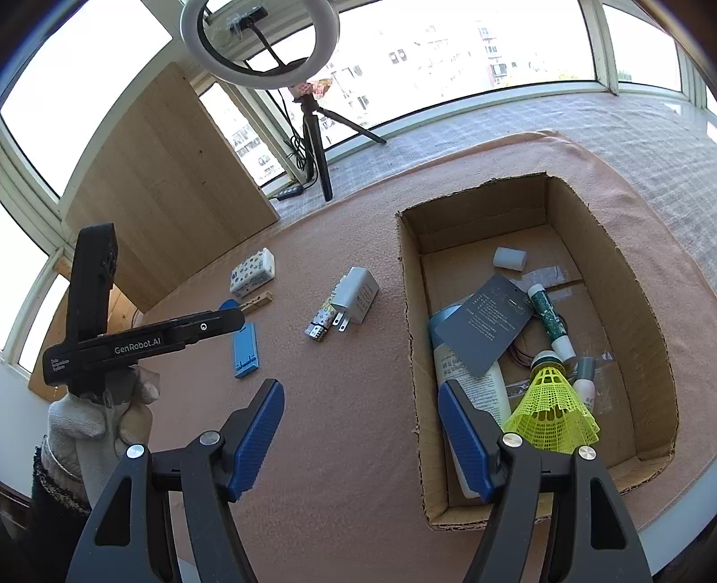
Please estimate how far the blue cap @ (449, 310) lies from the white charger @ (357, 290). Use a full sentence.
The straight-line distance between the blue cap @ (449, 310) and the white charger @ (357, 290) is 9.4 centimetres.
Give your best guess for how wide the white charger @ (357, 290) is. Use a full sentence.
The real width of the white charger @ (357, 290) is roughly 3.7 centimetres.
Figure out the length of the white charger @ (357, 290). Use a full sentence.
The span of the white charger @ (357, 290) along its longest direction is 6.3 centimetres.
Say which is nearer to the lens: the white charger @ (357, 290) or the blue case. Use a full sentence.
Out of the white charger @ (357, 290) and the blue case, closest to the camera is the white charger.
